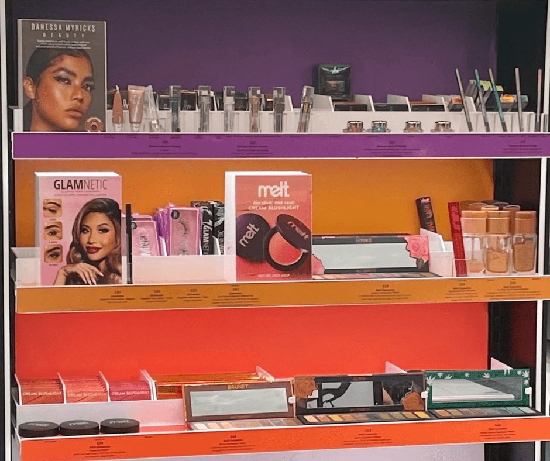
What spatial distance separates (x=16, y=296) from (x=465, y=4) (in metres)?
1.86

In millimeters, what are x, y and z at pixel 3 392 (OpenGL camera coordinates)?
(-868, -519, -3207)

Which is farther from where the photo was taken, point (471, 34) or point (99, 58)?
point (471, 34)

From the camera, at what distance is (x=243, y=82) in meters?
3.47

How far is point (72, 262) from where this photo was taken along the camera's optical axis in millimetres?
2994

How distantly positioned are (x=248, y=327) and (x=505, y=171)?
1.10 m

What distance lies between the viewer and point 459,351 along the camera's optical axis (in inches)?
148

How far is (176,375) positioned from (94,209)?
0.74 meters

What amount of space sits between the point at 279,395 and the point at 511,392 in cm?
82

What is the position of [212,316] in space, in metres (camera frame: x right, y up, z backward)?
(-0.22, -0.31, -3.58)

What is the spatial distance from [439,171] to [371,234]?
0.45m

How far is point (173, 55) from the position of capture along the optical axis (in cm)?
341

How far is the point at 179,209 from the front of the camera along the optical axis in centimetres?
318

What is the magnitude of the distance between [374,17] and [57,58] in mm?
1154

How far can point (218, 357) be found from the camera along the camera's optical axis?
11.8 ft

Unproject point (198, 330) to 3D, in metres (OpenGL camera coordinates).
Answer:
(-0.27, -0.36, -3.58)

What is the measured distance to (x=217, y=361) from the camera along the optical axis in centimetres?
360

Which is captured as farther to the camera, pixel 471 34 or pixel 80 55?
pixel 471 34

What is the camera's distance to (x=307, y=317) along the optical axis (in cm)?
365

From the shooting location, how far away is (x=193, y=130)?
3232 mm
